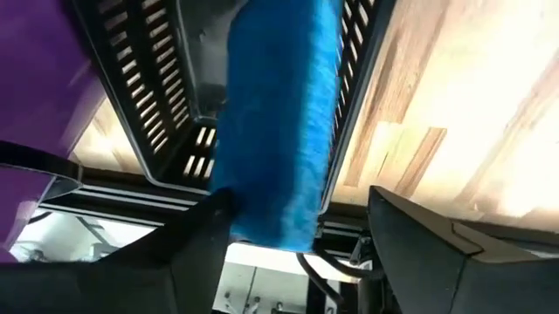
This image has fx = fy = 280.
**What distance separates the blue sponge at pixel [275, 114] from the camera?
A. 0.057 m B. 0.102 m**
B. 0.102 m

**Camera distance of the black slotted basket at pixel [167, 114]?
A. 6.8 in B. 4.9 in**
A. 6.8 in

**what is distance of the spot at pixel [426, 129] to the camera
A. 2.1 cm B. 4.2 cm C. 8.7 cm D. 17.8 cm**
D. 17.8 cm

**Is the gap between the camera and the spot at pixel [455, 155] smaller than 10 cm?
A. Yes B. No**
B. No

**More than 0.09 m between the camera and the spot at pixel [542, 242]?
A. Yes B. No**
A. Yes

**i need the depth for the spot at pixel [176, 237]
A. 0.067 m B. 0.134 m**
A. 0.067 m

